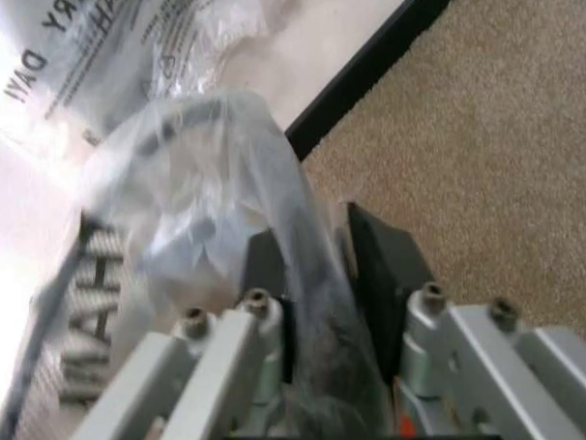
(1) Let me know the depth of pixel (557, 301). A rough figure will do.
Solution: Approximately 270 mm.
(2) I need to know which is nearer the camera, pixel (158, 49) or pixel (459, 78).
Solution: Pixel (158, 49).
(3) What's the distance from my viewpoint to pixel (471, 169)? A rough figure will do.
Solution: Approximately 347 mm.
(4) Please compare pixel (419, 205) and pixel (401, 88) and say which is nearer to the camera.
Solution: Pixel (419, 205).
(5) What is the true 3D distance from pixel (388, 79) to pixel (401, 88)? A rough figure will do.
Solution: Approximately 26 mm.
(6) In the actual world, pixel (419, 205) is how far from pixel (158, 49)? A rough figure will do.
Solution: Approximately 313 mm.
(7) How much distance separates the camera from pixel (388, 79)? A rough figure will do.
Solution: Approximately 449 mm.
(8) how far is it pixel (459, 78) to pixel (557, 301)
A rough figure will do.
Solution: Approximately 220 mm.
